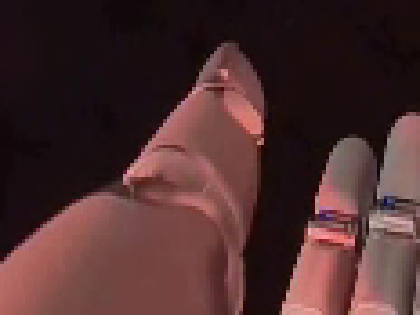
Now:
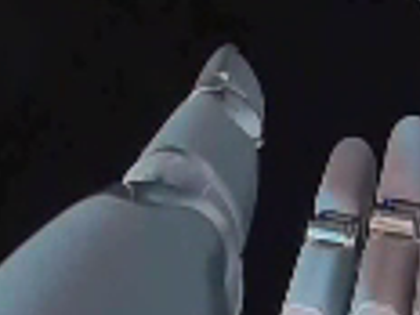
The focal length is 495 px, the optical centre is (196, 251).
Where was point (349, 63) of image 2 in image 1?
[347, 92]
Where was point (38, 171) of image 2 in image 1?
[35, 201]
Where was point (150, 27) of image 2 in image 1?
[147, 56]
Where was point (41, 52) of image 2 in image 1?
[39, 80]
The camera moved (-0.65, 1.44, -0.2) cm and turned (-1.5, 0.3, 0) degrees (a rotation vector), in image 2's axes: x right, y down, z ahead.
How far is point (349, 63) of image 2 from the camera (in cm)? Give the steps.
Match in image 1: (347, 92)
Lens distortion: too large to triangulate
Estimated depth ≈ 58.7 cm
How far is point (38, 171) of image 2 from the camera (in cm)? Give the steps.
Match in image 1: (35, 201)
Lens distortion: too large to triangulate
Estimated depth ≈ 66.1 cm
